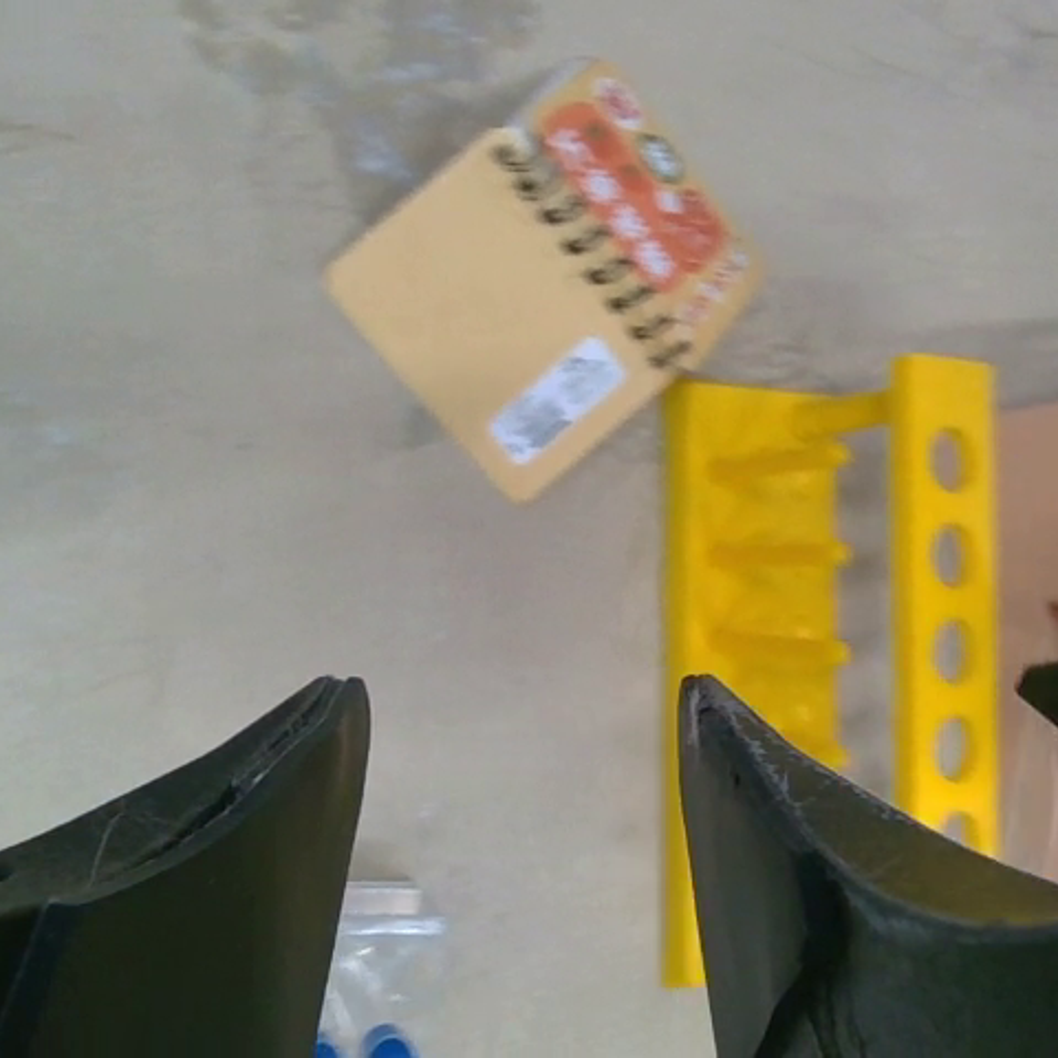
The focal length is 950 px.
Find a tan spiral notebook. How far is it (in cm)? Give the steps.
Pixel: (545, 285)
Edges: (456, 159), (648, 400)
Size in pixels = sqrt((648 - 456)^2 + (400 - 159)^2) = 308 px
Actual size ≈ 10.4 cm
Depth = focal length * actual size / size in pixels = 950 * 10.4 / 308 = 32.1 cm
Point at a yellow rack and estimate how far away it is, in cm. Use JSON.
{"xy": [752, 439], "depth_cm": 37.3}
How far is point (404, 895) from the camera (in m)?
0.317
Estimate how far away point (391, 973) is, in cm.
31.5
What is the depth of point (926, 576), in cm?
30.8
